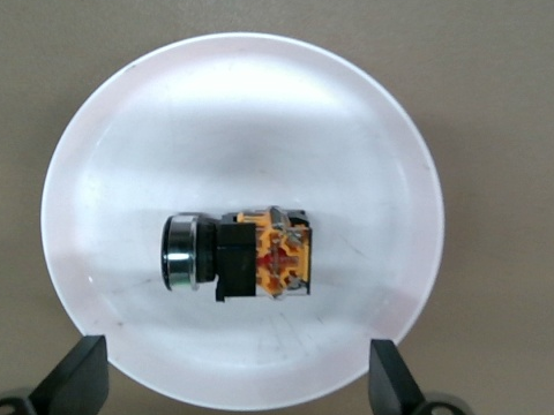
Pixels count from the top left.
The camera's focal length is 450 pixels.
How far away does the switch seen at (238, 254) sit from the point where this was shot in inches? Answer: 7.7 inches.
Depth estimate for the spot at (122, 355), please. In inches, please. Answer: 8.9 inches.
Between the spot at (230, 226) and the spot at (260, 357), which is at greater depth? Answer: The spot at (260, 357).
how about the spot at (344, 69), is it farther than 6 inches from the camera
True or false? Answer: True.
